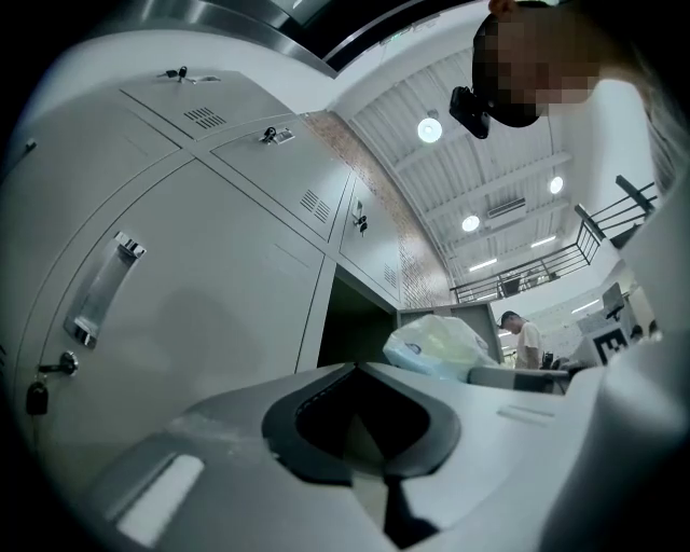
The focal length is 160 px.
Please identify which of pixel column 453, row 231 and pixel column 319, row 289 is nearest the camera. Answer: Pixel column 319, row 289, I think.
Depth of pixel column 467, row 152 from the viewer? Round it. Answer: Close to 276 centimeters.
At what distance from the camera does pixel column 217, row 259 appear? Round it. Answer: Its depth is about 15 centimeters.
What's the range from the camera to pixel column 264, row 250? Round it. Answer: Looks like 20 centimeters.
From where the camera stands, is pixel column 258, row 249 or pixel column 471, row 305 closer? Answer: Pixel column 258, row 249 is nearer the lens.
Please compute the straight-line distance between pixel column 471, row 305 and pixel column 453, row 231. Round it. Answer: About 520 centimeters apart.
